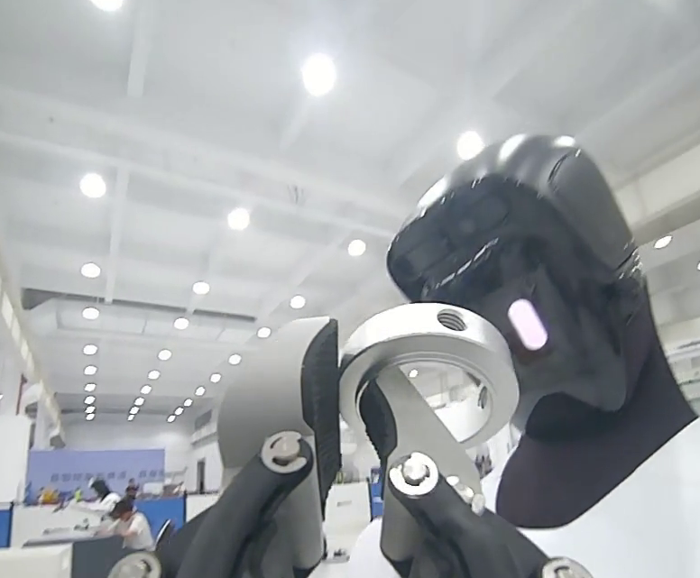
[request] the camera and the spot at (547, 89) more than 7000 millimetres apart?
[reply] No.
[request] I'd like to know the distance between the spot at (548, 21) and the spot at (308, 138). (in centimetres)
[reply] 215.7 centimetres.
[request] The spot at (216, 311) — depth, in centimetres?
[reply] 718.7 centimetres.
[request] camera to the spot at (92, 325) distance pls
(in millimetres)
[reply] 6865 millimetres.
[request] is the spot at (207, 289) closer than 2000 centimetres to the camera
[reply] Yes.
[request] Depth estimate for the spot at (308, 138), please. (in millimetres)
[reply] 4348 millimetres.
